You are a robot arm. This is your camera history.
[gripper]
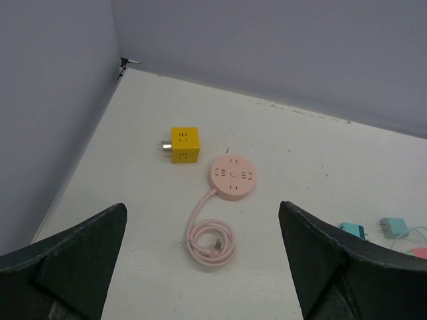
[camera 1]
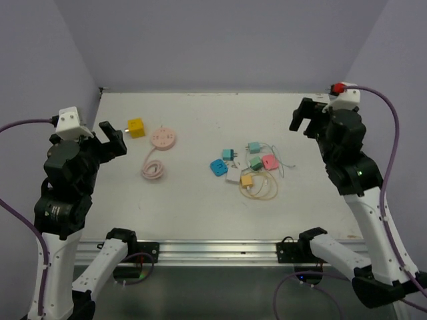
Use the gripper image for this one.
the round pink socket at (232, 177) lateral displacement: 4.1 cm to the right
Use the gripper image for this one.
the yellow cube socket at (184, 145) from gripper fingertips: 40.6 cm
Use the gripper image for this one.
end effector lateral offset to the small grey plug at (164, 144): 10.8 cm to the left
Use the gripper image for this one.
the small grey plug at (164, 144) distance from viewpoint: 57.7 cm
